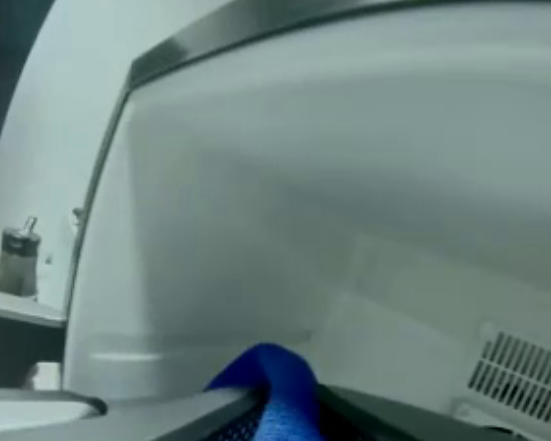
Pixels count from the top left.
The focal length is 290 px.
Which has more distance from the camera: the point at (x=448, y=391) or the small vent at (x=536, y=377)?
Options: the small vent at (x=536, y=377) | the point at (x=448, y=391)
the point at (x=448, y=391)
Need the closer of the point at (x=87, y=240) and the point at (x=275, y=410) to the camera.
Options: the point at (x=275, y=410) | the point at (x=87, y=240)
the point at (x=275, y=410)
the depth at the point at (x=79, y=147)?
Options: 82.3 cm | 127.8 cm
127.8 cm
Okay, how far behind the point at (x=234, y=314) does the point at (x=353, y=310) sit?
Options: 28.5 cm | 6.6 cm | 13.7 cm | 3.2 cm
6.6 cm
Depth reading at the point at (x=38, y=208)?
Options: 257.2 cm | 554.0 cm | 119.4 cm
119.4 cm
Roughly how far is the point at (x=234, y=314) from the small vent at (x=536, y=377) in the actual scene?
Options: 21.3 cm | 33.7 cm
21.3 cm
